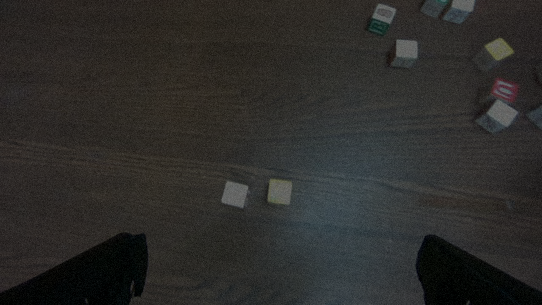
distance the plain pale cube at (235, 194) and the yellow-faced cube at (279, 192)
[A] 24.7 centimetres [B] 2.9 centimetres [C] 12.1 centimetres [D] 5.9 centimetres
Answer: [D]
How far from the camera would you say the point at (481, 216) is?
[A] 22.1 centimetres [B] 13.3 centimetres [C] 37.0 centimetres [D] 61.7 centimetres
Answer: [C]
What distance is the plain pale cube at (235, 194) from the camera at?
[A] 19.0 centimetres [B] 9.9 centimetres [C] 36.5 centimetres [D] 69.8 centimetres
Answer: [C]
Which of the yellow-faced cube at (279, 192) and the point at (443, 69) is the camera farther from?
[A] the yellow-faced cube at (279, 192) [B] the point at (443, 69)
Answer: [B]
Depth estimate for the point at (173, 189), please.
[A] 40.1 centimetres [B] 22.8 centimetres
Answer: [A]
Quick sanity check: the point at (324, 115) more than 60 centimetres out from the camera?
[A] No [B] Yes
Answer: [A]
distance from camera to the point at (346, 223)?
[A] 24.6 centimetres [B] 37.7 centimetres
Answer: [B]
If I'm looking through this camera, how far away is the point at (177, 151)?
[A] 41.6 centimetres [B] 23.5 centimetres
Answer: [A]
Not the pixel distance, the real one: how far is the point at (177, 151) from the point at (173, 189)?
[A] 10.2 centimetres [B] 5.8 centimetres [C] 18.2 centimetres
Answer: [B]
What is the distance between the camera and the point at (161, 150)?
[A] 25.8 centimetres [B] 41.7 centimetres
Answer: [B]
